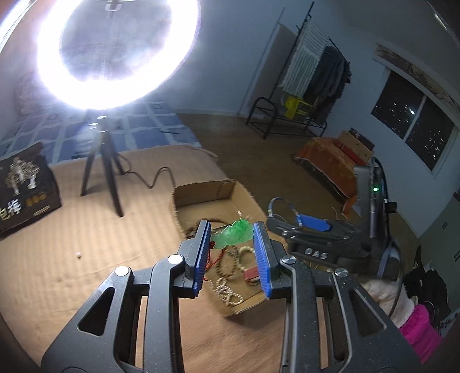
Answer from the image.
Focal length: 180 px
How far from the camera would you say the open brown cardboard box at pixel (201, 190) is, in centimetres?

38.7cm

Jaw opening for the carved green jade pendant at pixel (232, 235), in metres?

0.015m

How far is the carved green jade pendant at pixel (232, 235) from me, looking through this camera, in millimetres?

116mm

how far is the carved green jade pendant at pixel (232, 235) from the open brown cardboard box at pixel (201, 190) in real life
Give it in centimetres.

28.0cm

